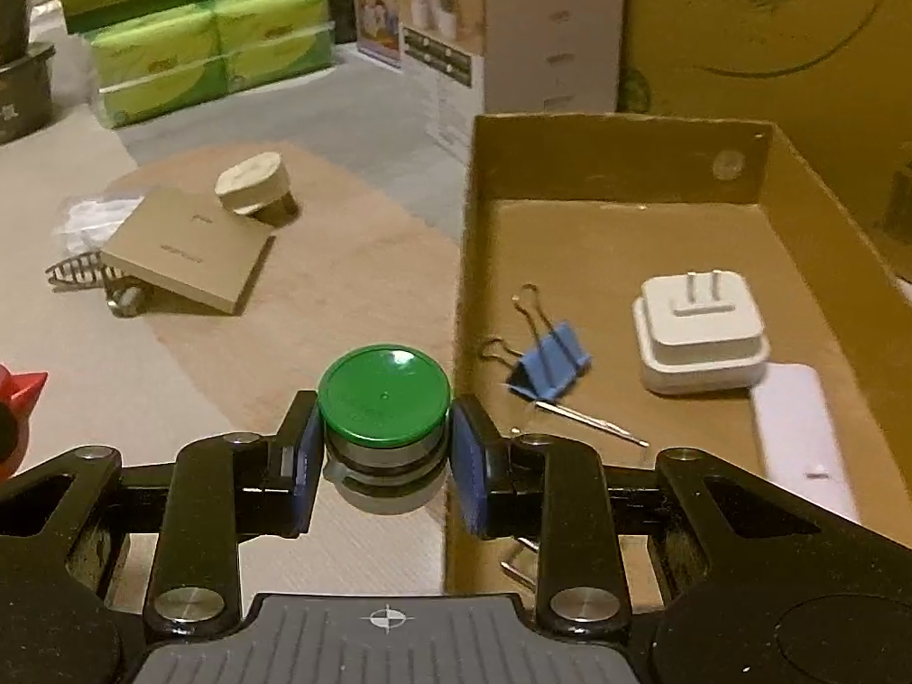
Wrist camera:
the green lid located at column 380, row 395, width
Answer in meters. I'd say 0.025 meters.
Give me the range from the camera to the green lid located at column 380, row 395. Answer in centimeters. Estimated at 12.9 centimeters.
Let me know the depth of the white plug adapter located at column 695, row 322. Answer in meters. 0.292 meters or so.
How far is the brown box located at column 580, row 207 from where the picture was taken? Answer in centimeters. Roughly 44.1 centimeters.
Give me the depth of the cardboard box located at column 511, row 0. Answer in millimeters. The depth is 431 millimeters.
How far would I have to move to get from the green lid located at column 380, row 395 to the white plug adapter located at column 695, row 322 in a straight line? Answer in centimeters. ~21.9 centimeters
